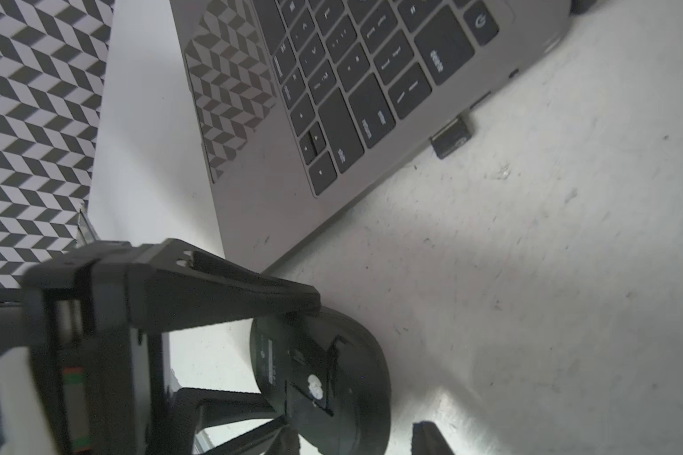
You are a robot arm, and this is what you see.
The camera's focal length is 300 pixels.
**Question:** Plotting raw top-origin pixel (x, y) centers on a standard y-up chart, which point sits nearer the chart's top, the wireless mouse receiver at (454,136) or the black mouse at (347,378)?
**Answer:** The black mouse.

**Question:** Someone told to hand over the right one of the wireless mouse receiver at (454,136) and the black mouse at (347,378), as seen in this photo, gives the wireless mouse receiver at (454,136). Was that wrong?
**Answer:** No.

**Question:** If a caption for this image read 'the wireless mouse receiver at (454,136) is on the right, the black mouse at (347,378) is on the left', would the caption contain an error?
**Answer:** No.

